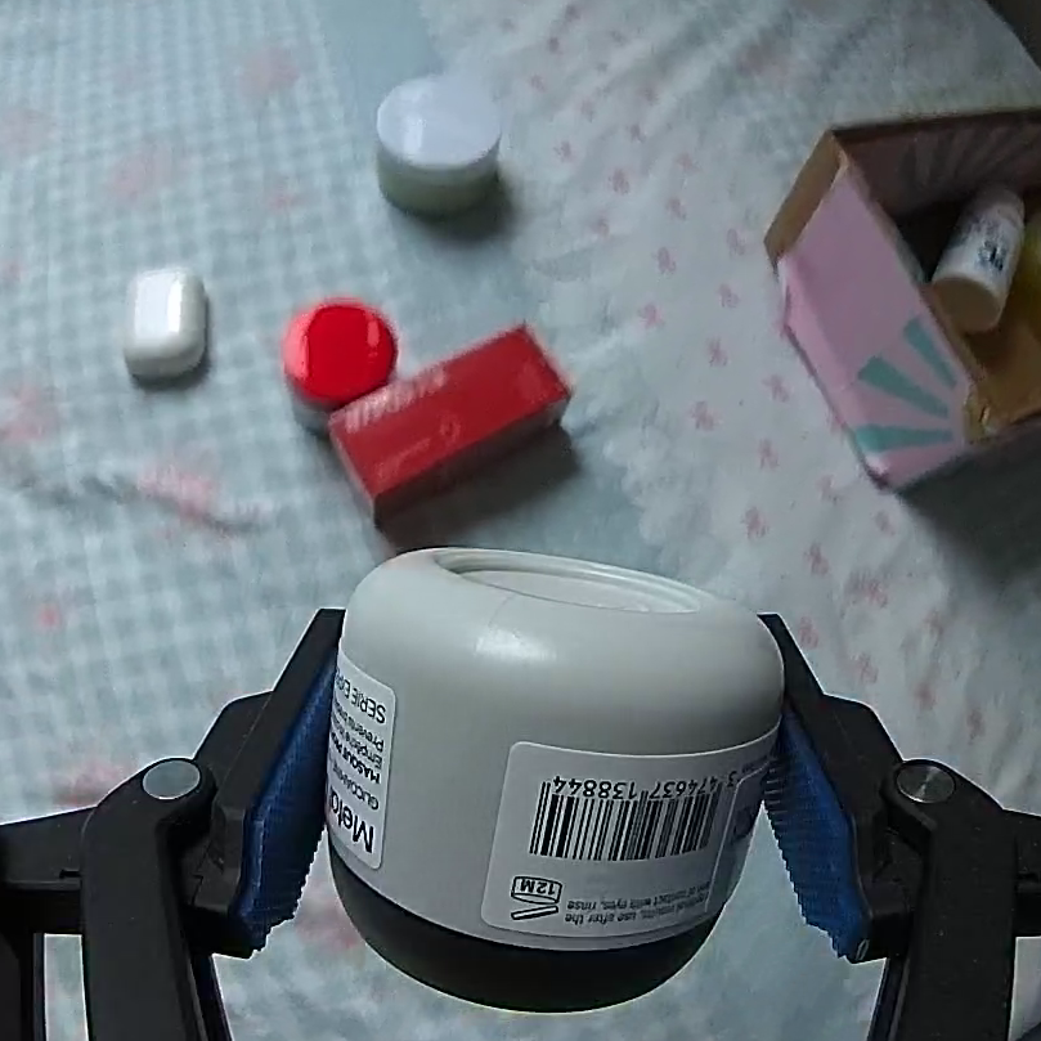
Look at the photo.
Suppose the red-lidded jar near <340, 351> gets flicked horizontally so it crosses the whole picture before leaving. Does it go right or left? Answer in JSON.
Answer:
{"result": "right"}
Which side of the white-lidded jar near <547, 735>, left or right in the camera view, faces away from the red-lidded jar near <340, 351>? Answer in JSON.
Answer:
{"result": "right"}
